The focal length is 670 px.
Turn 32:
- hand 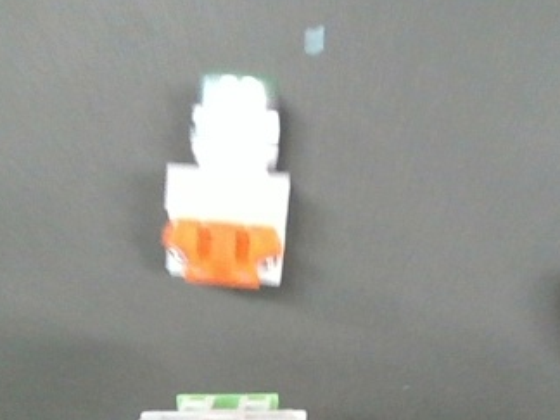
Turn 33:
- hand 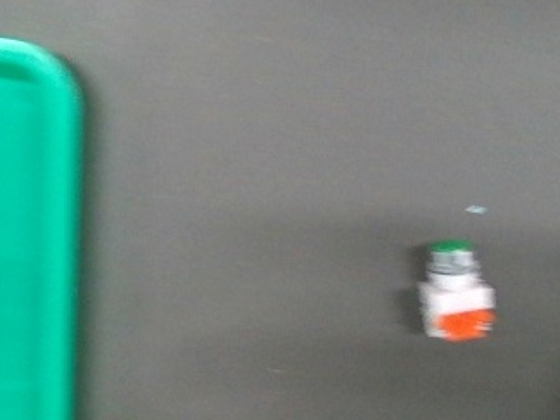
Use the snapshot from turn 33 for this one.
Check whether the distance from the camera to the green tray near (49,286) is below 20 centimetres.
No

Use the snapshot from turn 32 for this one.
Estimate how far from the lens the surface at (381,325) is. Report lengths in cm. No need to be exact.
23 centimetres

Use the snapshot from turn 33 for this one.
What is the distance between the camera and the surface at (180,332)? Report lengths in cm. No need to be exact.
46 centimetres

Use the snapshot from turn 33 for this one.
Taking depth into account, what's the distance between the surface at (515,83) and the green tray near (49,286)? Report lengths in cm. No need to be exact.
32 centimetres

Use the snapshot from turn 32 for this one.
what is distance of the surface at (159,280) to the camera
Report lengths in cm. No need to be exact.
24 centimetres

